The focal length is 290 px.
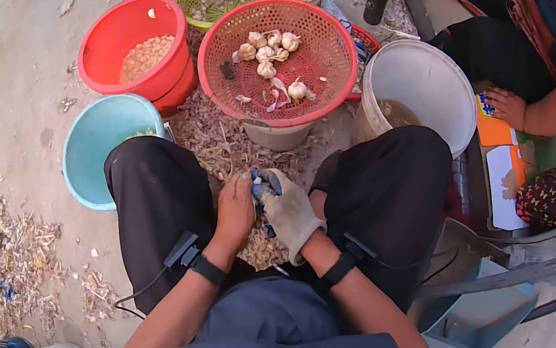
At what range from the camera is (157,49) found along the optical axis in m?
0.874

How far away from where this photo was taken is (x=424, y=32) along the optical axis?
3.190 feet

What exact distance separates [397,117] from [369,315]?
0.681 m

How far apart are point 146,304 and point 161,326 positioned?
0.324 ft

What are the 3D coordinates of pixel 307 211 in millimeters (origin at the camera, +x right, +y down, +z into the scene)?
(45, 57, 441)

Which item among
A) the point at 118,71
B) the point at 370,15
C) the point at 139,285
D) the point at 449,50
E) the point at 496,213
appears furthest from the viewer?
the point at 370,15

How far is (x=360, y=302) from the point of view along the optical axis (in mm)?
371

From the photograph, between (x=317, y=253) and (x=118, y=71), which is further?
(x=118, y=71)

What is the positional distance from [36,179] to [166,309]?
1.038 metres

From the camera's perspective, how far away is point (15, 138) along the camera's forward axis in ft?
3.146

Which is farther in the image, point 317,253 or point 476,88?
point 476,88

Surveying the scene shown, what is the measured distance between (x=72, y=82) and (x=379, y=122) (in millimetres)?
1202

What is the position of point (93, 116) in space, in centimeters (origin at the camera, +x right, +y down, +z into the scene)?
(-51.7, -16.6, 69.4)

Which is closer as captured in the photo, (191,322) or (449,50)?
(191,322)

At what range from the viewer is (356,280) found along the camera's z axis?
1.294 ft

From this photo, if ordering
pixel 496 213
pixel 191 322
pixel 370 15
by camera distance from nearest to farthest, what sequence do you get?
pixel 191 322 → pixel 496 213 → pixel 370 15

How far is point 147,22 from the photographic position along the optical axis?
81.4 cm

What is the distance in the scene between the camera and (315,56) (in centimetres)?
72.3

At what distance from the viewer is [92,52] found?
0.708 metres

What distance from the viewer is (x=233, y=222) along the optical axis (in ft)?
1.417

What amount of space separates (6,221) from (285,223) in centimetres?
130.6

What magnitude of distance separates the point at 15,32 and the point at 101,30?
124.8cm

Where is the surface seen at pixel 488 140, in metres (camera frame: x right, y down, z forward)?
(0.588, -0.086, 0.642)
